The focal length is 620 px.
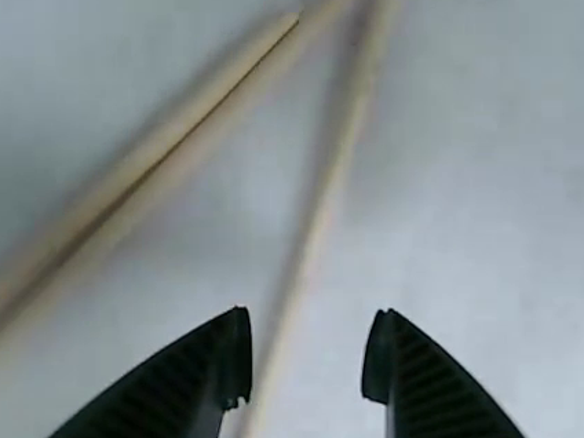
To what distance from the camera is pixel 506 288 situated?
0.505 feet

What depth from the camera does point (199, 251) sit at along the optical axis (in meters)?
0.147

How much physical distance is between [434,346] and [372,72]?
64 mm

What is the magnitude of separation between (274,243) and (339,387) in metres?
0.041

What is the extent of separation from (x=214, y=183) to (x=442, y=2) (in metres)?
0.065

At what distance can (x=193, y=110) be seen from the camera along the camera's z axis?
5.59 inches

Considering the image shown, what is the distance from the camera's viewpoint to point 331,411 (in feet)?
0.509

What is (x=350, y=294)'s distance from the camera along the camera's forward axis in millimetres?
151

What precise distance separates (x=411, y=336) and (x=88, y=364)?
7.9cm

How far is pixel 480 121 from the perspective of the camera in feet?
0.481

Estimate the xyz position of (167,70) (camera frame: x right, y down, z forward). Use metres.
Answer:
(-0.028, -0.033, 0.140)

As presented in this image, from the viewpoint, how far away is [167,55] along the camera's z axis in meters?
0.140

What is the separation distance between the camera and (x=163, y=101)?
14.1 centimetres

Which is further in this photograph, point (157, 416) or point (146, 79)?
point (146, 79)

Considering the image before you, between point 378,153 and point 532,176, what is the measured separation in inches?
1.49

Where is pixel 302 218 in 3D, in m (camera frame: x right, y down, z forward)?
(0.002, 0.000, 0.147)

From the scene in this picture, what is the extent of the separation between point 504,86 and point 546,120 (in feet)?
0.043

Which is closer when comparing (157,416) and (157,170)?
(157,416)

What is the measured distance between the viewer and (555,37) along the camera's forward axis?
14.5 cm

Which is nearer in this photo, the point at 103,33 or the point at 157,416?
the point at 157,416

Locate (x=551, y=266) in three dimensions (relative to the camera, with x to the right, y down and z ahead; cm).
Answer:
(6.4, 1.2, 15.4)
